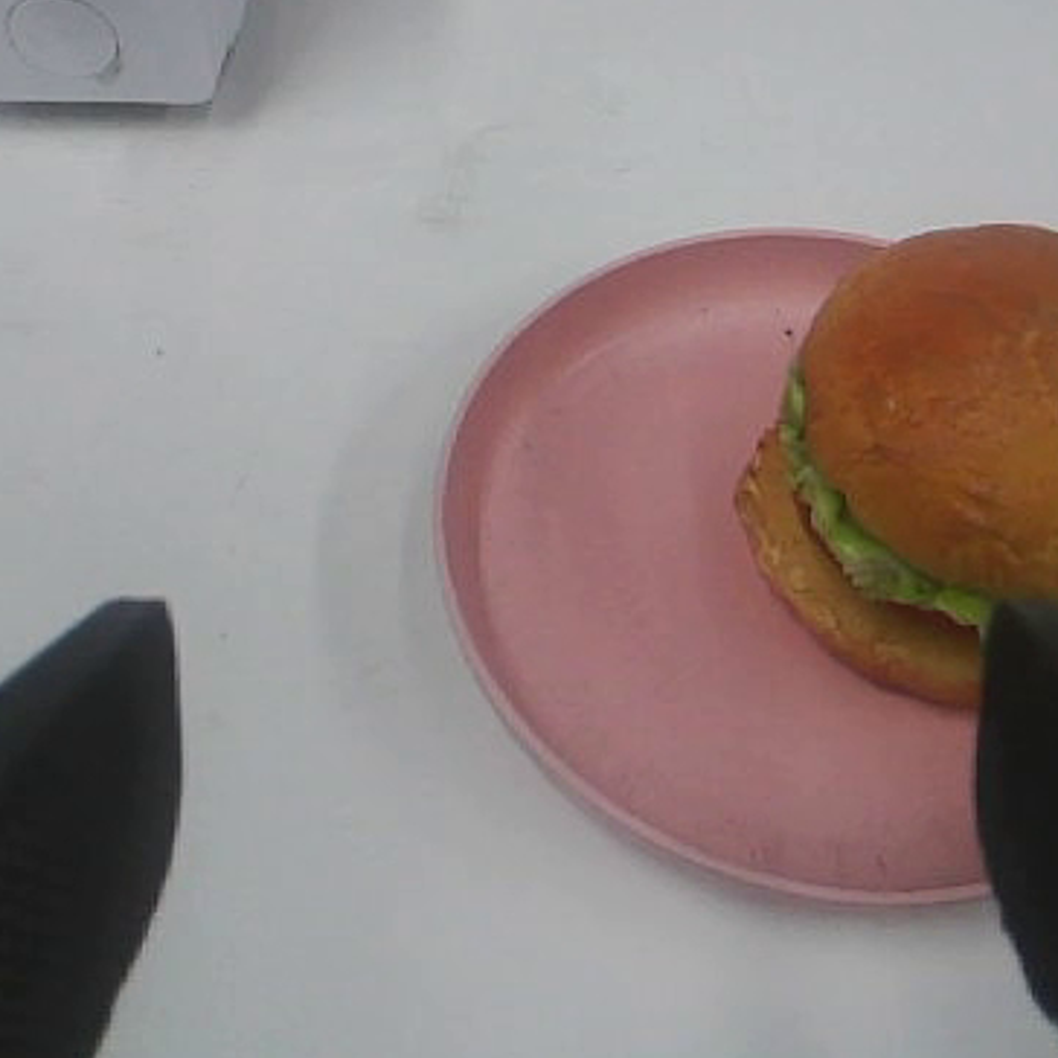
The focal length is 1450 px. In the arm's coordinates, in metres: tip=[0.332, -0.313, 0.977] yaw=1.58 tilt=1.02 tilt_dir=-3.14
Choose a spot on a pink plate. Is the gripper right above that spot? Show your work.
Pink plate: pixel (585, 611)
Going straight down, the gripper lands: below the image
Gap right in the image ≈ 0.009 m
Gap up in the image ≈ 0.127 m
Image right, in the arm's axes = (cos(yaw), sin(yaw)) = (cos(1.58), sin(1.58)) = (-0.009, 1.000)
Image up, in the arm's axes = (-sin(yaw), cos(yaw)) = (-1.000, -0.009)
Move = gap right × image right + gap up × image up = 0.009 × (-0.009, 1.000) + 0.127 × (-1.000, -0.009) = (-0.127, 0.008) m
Target = tip + move = (0.332, -0.313) + (-0.127, 0.008) = (0.205, -0.305) m
Length of the move = √((-0.127)² + 0.008²) = 0.127 m
Lined up (within 0.02 m)? 0.127 ≥ 0.02, so no
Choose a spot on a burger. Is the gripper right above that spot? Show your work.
Burger: pixel (998, 449)
Going straight down, the gripper lands: below the image
Gap right in the image ≈ 0.096 m
Gap up in the image ≈ 0.120 m
Image right, in the arm's axes = (cos(yaw), sin(yaw)) = (cos(1.58), sin(1.58)) = (-0.009, 1.000)
Image up, in the arm's axes = (-sin(yaw), cos(yaw)) = (-1.000, -0.009)
Move = gap right × image right + gap up × image up = 0.096 × (-0.009, 1.000) + 0.120 × (-1.000, -0.009) = (-0.121, 0.095) m
Target = tip + move = (0.332, -0.313) + (-0.121, 0.095) = (0.211, -0.218) m
Length of the move = √((-0.121)² + 0.095²) = 0.154 m
Lined up (within 0.02 m)? 0.154 ≥ 0.02, so no
